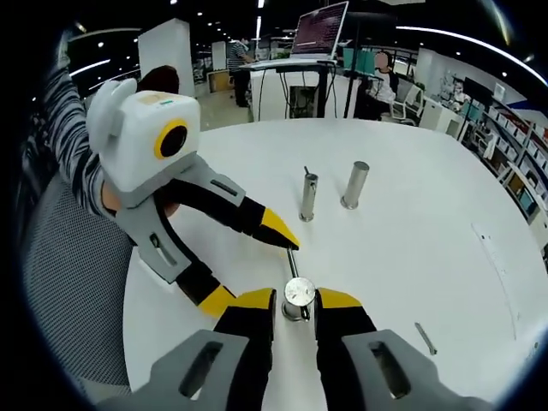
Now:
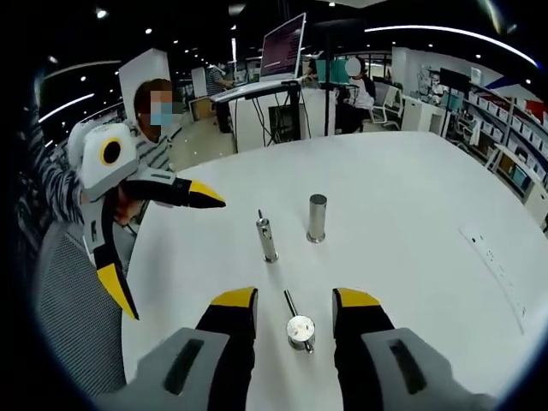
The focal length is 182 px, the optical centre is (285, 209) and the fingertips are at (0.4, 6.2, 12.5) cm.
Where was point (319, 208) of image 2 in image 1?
[362, 174]
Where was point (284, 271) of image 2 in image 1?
[317, 231]
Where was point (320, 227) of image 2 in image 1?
[356, 194]
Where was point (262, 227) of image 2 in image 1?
[311, 180]
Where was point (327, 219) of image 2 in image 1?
[363, 188]
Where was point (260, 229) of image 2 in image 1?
[308, 182]
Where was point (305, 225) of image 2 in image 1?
[340, 190]
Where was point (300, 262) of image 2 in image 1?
[332, 225]
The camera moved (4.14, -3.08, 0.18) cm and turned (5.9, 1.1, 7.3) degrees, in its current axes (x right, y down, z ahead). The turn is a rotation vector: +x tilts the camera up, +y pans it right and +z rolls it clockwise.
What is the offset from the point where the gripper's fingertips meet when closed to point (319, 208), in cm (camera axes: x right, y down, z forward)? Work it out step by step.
In image 1: (362, 174)
Lens distortion: too large to triangulate
Depth by eye ≈ 20.0 cm
Right of the camera = (x - centre x) · depth / focal length = (319 - 285) · 20.0 / 182 = 3.7 cm
Down from the camera = (y - centre y) · depth / focal length = (208 - 209) · 20.0 / 182 = -0.1 cm
From the fingertips = (right, down, depth) - fingertips = (3.7, -0.1, 20.0) - (0.4, 6.2, 12.5) = (3.3, -6.3, 7.5) cm
Would closing now pinch that exact spot? no
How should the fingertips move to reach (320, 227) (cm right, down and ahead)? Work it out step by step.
In image 1: (356, 194)
Lens distortion: too large to triangulate
Depth by eye ≈ 22.1 cm
Right of the camera ≈ 4.4 cm
Down from the camera ≈ 2.2 cm
From the fingertips = (right, down, depth) - fingertips = (4.4, 2.2, 22.1) - (0.4, 6.2, 12.5) = (4.0, -4.0, 9.6) cm
Would closing now pinch that exact spot? no
